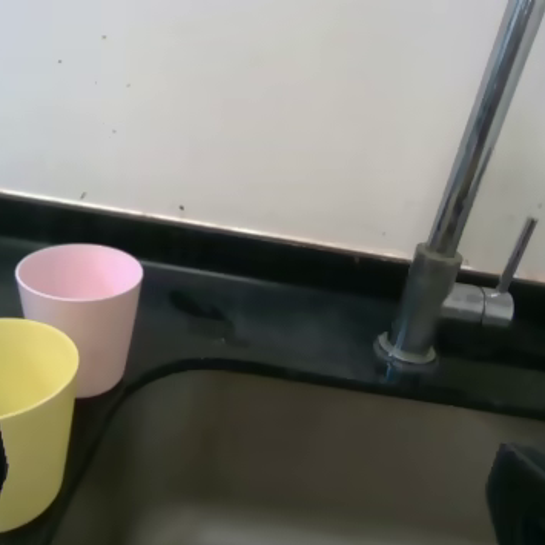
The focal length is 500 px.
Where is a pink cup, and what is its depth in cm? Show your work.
Position in the image: (80, 278)
Endpoints: (79, 244), (79, 396)
Size in pixels = 396 - 244 = 152 px
Real size: about 10.2 cm
Depth = focal length * real size / size in pixels = 500 * 10.2 / 152 = 33.6 cm
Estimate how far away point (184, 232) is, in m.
0.493
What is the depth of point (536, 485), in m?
0.082
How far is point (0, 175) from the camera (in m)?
0.497
